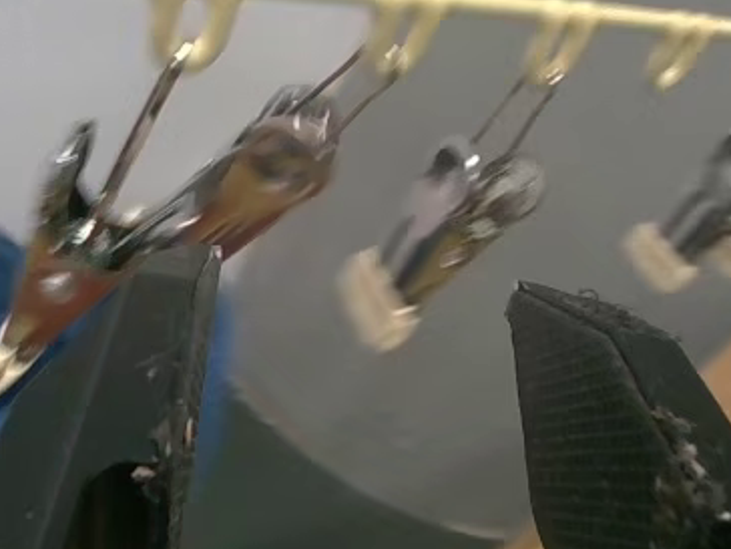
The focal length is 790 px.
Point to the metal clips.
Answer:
(252, 173)

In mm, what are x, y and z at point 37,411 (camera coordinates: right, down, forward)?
(-29, 12, 67)

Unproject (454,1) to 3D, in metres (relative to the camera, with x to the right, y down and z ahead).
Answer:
(0.020, -0.061, 0.175)

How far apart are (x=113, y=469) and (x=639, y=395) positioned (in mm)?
48

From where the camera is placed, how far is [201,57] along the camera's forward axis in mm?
153

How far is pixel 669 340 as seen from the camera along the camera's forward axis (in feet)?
0.28

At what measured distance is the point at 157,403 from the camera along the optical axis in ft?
0.22

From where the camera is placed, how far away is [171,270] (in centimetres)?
8.4

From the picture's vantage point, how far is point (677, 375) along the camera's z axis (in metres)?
0.08

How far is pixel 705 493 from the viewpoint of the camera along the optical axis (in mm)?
68

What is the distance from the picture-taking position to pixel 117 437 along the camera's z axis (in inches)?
2.52

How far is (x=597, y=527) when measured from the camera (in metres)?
0.08
